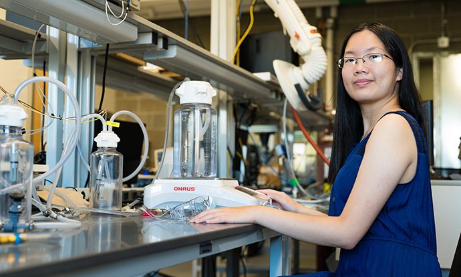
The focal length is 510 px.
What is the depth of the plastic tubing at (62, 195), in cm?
137.0
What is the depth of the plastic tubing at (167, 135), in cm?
168.3
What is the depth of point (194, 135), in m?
1.602
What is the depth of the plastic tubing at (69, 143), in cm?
105.4
